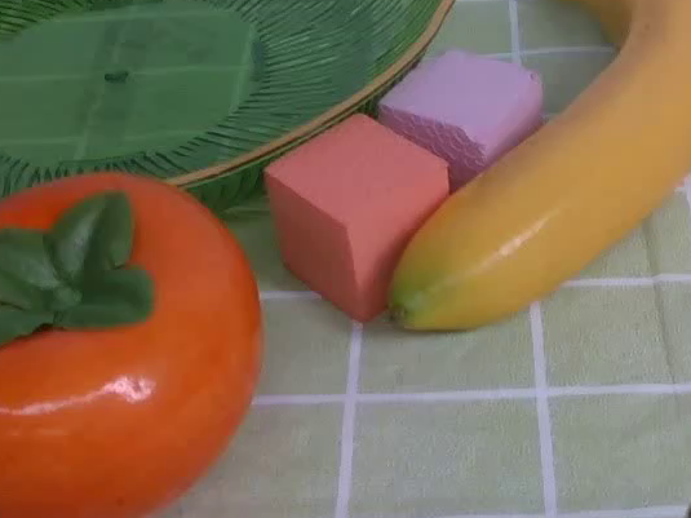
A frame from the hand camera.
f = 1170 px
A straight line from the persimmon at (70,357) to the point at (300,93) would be 18 centimeters long.
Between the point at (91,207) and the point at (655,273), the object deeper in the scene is the point at (655,273).
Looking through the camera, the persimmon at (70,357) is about 23 centimeters away.
